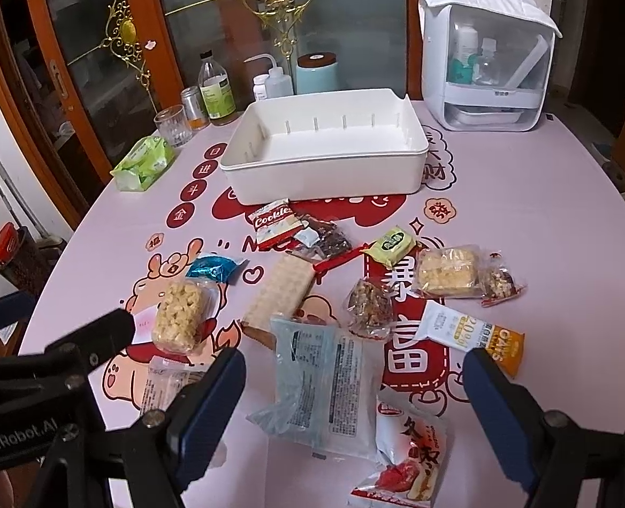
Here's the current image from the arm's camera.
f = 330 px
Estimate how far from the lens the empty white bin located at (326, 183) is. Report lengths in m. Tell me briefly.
The empty white bin located at (326, 183) has a depth from the camera of 0.485 m.
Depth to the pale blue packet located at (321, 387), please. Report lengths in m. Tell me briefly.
The pale blue packet located at (321, 387) sits 0.297 m from the camera.
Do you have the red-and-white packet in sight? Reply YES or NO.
YES
